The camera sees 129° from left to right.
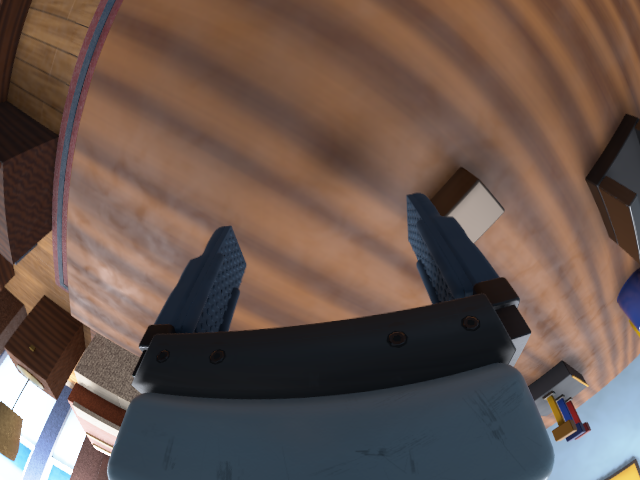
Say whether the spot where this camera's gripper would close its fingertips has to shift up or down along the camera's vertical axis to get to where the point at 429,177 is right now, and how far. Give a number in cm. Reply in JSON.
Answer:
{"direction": "up", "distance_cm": 3.8}

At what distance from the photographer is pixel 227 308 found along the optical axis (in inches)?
4.99

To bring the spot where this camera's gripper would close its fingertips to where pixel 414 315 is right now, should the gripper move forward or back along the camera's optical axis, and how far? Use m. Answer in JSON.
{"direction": "back", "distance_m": 0.090}

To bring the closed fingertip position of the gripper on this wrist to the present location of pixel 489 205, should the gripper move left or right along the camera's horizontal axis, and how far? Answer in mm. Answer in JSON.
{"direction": "right", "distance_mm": 108}

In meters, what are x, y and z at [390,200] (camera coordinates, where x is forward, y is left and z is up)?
(0.188, -0.048, 0.027)

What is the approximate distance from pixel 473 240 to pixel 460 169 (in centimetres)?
4.9

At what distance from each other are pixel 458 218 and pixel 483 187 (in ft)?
0.084

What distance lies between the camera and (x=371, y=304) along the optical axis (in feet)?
0.782

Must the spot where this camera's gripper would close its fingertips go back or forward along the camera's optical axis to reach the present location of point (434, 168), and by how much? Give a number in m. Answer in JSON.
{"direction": "forward", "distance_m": 0.022}

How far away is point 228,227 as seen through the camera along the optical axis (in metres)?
0.148

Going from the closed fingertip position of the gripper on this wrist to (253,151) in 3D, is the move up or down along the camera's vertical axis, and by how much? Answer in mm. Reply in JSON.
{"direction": "up", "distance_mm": 52}

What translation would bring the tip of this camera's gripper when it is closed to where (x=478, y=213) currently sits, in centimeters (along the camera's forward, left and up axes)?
(0.8, -10.1, 1.2)

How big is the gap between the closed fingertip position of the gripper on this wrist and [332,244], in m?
0.054

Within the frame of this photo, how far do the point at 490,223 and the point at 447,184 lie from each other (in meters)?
0.040

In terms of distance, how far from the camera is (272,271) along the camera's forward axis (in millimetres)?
219

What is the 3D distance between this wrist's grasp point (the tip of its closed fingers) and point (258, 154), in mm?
66

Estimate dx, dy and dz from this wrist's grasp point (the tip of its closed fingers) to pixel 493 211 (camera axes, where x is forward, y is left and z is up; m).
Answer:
(0.007, -0.112, 0.014)

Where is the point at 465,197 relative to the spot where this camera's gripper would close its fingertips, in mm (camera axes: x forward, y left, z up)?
(2, -88, 21)

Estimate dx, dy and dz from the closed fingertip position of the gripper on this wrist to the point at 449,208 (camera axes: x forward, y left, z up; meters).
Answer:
(0.009, -0.080, 0.015)

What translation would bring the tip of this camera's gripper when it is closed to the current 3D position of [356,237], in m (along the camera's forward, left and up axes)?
(0.050, -0.026, -0.003)
